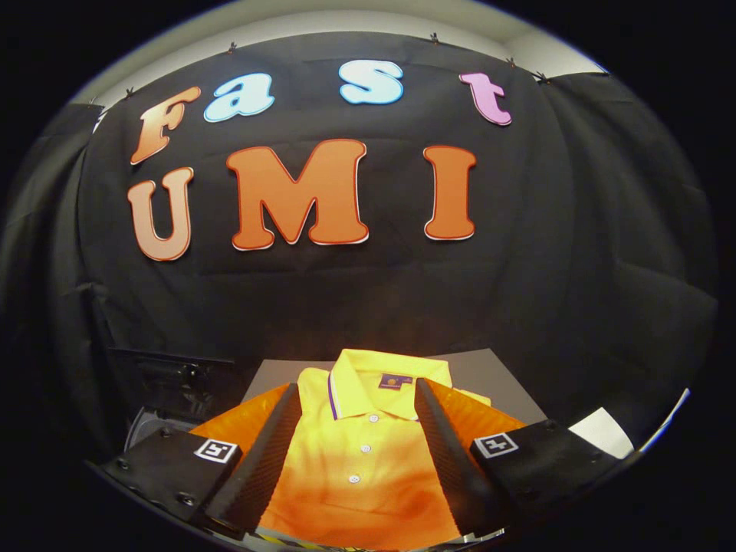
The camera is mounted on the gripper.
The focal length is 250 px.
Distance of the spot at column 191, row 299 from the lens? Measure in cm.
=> 66.4 centimetres
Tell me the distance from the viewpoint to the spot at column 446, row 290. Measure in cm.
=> 72.7 centimetres
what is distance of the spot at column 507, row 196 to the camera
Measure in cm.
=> 65.7 centimetres
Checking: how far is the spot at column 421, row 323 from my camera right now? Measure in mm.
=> 750 millimetres
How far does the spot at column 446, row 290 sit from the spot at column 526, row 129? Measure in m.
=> 0.731 metres
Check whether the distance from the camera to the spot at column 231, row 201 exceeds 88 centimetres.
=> no
